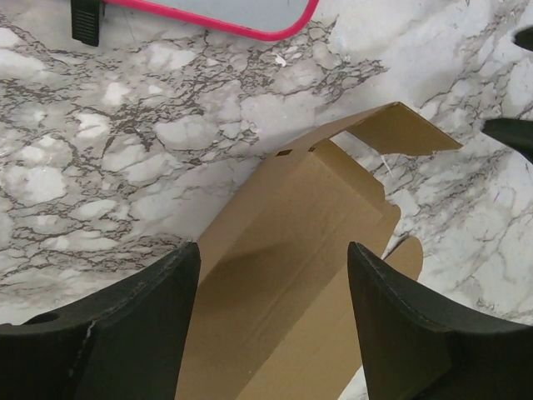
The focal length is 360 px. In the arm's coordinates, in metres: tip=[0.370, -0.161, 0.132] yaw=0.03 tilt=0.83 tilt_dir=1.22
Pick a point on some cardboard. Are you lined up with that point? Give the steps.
Cardboard: at (272, 349)
Spot straight below the gripper: (258, 240)
Offset right in the picture ≈ 0.005 m
Offset up in the picture ≈ -0.053 m
Picture right, in the arm's axes = (cos(yaw), sin(yaw)) = (cos(0.03), sin(0.03)) = (1.000, 0.030)
Picture up, in the arm's axes = (-sin(yaw), cos(yaw)) = (-0.030, 1.000)
Move = offset right · picture right + offset up · picture up = 0.005 · (1.000, 0.030) + (-0.053) · (-0.030, 1.000) = (0.007, -0.053) m
Goal = tip + move = (0.370, -0.161) + (0.007, -0.053) = (0.377, -0.214) m
Distance to move = √(0.007² + (-0.053)²) = 0.053 m
Lined up (within 0.02 m)? 0.053 ≥ 0.02, so no
